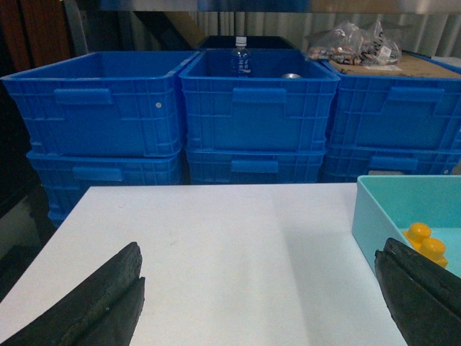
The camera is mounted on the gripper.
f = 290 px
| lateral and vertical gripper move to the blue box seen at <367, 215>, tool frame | 17.8 centimetres to the right, 18.4 centimetres down |
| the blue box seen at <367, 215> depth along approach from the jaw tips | 25.3 centimetres |
